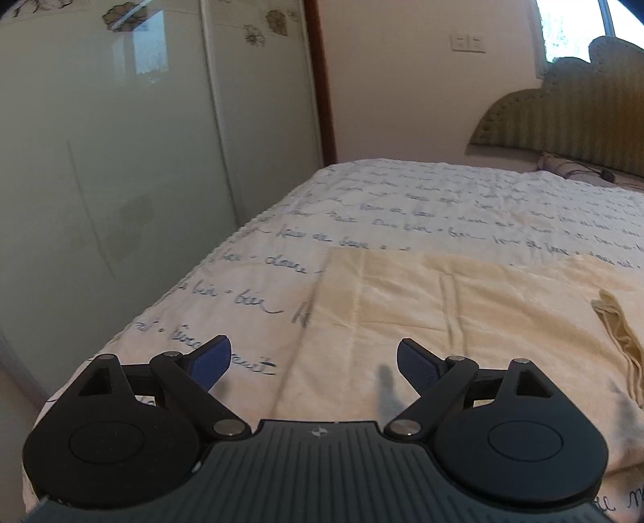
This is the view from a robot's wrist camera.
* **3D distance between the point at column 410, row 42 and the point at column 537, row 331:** 152.8 cm
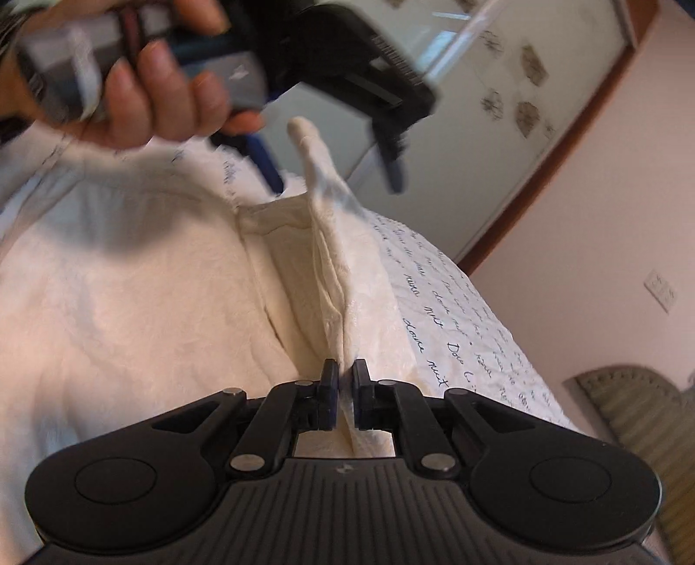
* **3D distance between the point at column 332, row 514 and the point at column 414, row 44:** 96.4 cm
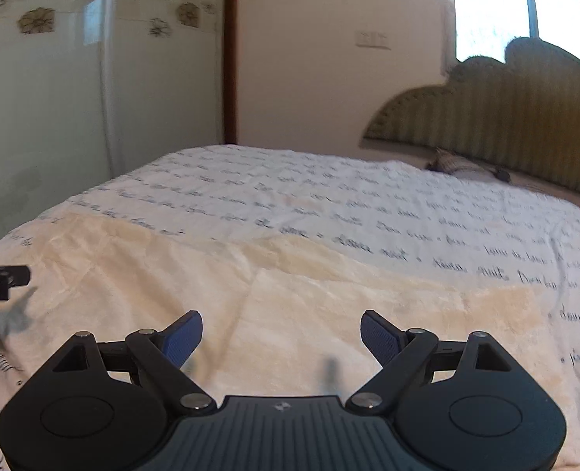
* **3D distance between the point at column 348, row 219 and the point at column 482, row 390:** 37.8 cm
